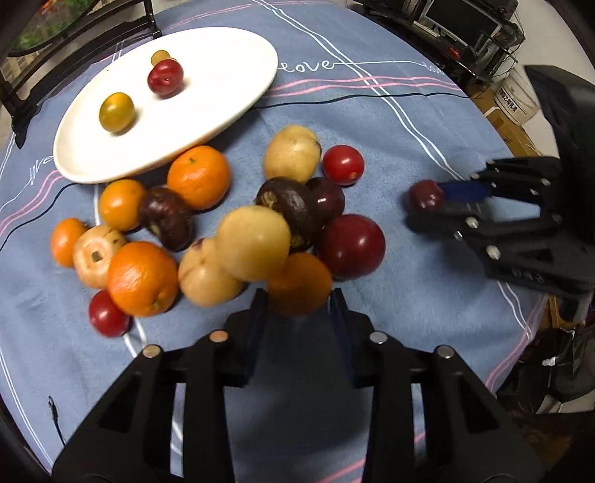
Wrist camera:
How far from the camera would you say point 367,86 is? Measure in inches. 8.4 in
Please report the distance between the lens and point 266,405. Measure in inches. 4.4 in
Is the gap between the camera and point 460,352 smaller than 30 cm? yes
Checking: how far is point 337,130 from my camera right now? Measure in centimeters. 18.4 cm
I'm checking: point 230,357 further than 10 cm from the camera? no
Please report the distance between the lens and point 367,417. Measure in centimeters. 11.2 cm
